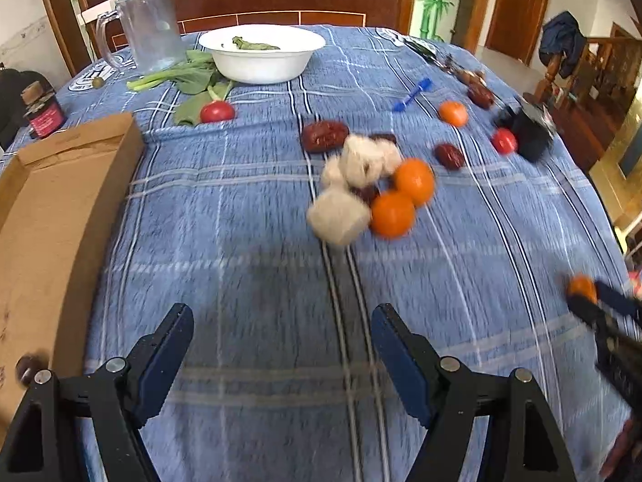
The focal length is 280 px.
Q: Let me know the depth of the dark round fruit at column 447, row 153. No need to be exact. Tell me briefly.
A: The camera is 21 cm from the dark round fruit at column 447, row 153.
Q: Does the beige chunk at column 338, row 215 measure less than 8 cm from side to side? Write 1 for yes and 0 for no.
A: 1
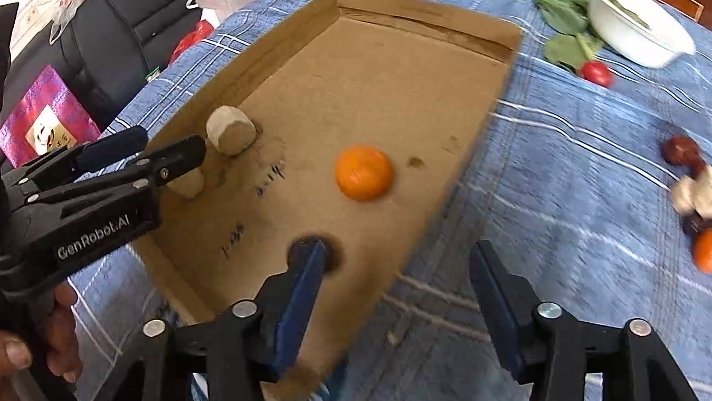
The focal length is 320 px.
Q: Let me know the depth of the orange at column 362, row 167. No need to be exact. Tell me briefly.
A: The camera is 18 cm from the orange at column 362, row 167.
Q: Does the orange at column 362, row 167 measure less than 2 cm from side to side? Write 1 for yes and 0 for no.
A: 0
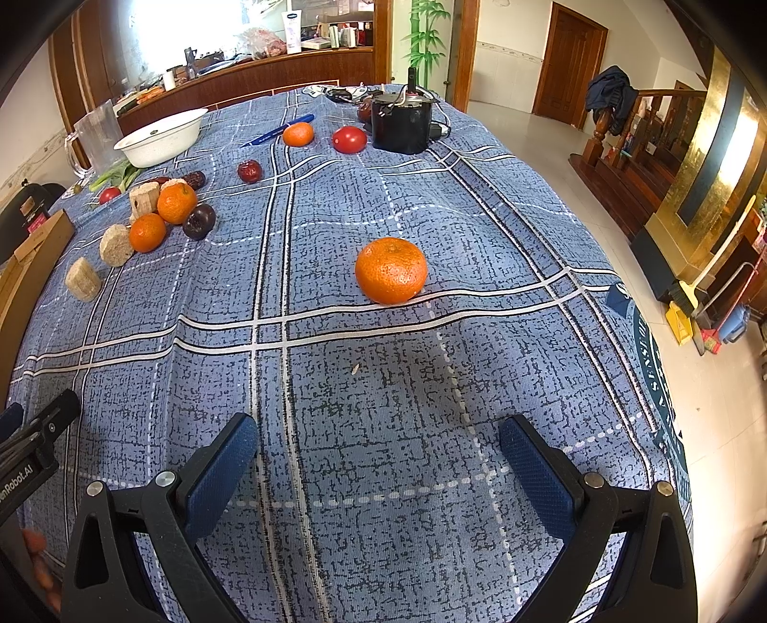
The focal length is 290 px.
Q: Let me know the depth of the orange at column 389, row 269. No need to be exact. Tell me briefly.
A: The camera is 13 cm from the orange at column 389, row 269.
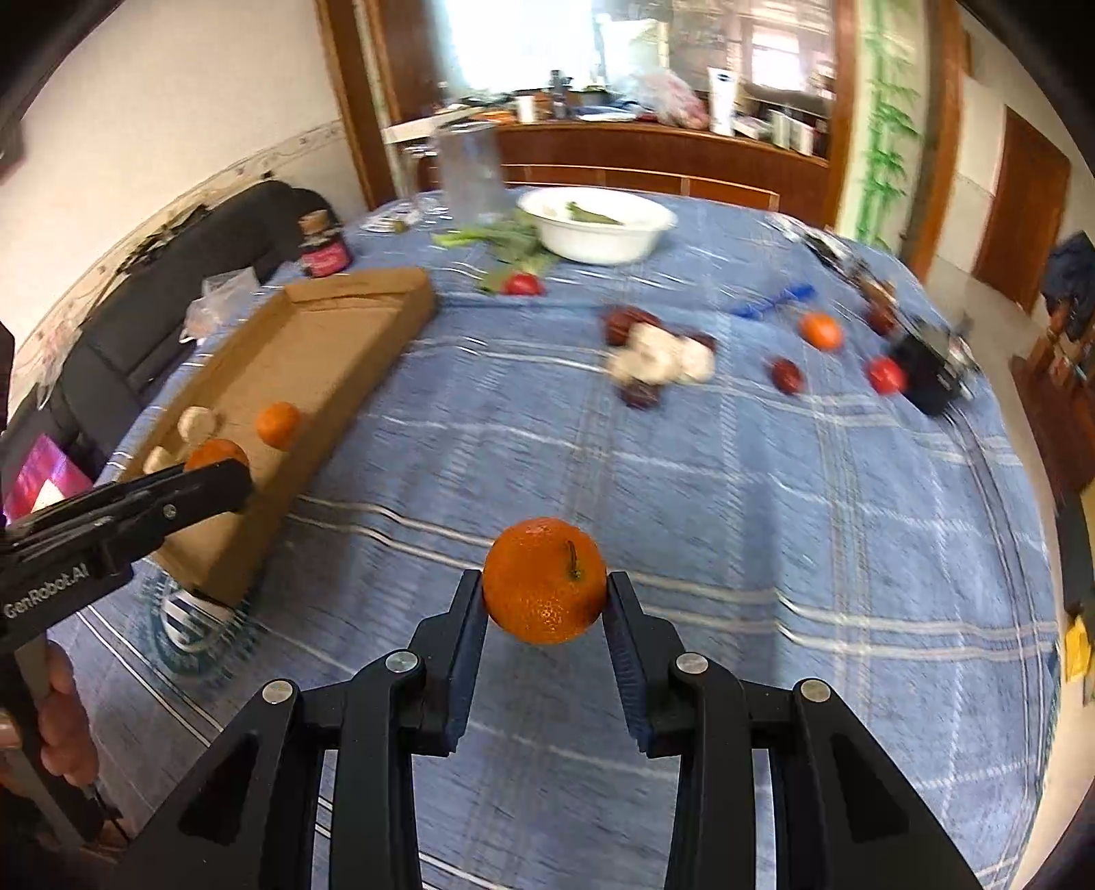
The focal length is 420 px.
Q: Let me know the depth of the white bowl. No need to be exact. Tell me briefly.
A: The camera is 34 cm from the white bowl.
